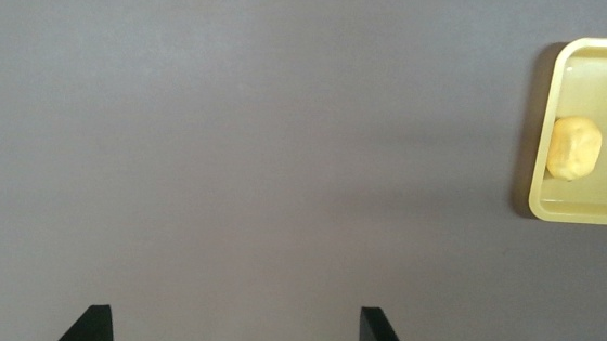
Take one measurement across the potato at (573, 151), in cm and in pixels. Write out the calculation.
Physical span ≈ 8.9 cm
Endpoints: (568, 180), (580, 117)
Span in the image = √((580 − 568)² + (180 − 117)²) = 64 px
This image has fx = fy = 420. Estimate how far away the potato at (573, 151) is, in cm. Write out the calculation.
Depth = focal length × physical span / span in the image = 420 × 8.9 / 64 = 58.4 cm
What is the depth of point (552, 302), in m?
0.67
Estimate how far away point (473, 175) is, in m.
0.64
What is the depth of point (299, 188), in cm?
66.9
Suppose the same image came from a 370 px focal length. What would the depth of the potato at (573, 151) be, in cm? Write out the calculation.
Depth = focal length × physical span / span in the image = 370 × 8.9 / 64 = 51.5 cm
